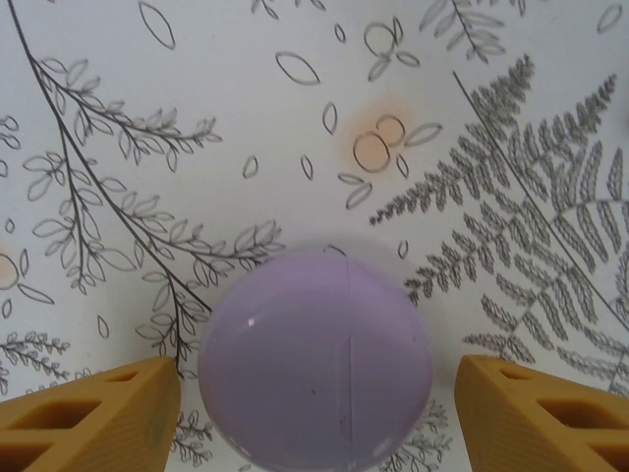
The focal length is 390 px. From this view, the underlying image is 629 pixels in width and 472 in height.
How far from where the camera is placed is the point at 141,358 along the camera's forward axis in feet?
0.32

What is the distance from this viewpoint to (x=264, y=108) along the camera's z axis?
0.09 metres

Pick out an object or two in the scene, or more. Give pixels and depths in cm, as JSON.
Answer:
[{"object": "lilac case", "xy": [314, 344], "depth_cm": 7.8}]

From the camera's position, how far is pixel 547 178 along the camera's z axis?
8.8cm

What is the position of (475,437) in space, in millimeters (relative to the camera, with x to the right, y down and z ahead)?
(35, 45, 85)

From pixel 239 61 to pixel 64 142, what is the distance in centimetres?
4.5

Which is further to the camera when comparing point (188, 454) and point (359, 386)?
point (188, 454)

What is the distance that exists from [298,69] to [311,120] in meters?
0.01

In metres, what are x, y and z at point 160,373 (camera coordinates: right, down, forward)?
(-0.034, 0.030, 0.084)

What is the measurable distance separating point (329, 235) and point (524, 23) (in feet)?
0.21

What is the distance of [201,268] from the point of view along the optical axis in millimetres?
93

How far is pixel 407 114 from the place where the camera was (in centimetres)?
8.7

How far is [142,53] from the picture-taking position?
86 mm

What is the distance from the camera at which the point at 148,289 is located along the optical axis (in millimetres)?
94

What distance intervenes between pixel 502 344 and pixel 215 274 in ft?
0.24

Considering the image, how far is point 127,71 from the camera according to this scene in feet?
0.28
